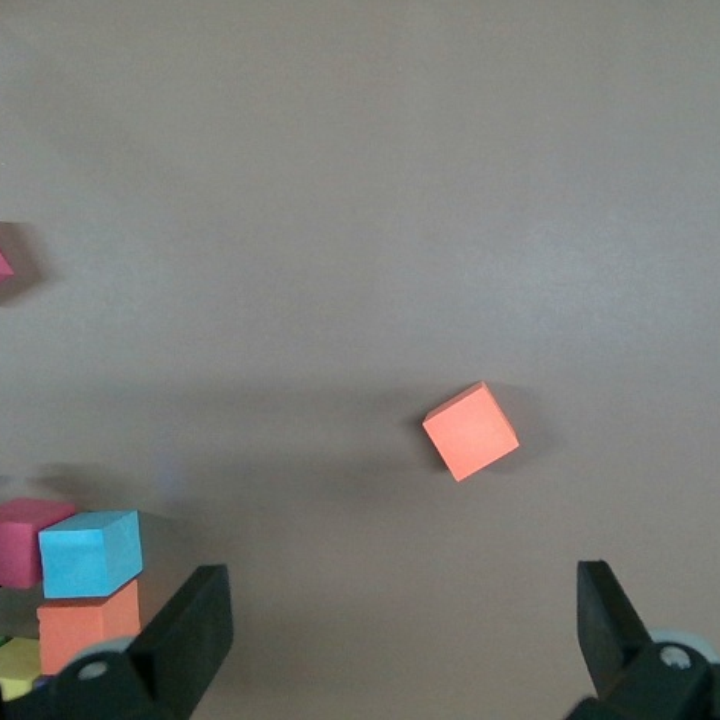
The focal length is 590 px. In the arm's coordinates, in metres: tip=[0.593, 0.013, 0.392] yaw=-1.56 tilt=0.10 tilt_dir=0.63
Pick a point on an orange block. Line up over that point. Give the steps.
Orange block: at (469, 429)
Where the gripper would land: (452, 413)
Offset right in the picture ≈ 0.014 m
Offset up in the picture ≈ -0.013 m
Picture right, in the arm's axes = (cos(yaw), sin(yaw)) = (cos(-1.56), sin(-1.56)) = (0.011, -1.000)
Picture up, in the arm's axes = (-sin(yaw), cos(yaw)) = (1.000, 0.011)
Move = offset right * picture right + offset up * picture up = 0.014 * (0.011, -1.000) + (-0.013) * (1.000, 0.011) = (-0.013, -0.014) m
Target = tip + move = (0.593, 0.013) + (-0.013, -0.014) = (0.580, -0.001) m
Distance to move = sqrt((-0.013)^2 + (-0.014)^2) = 0.019 m
Lined up before the move (within 0.02 m)? 0.019 < 0.02, so yes
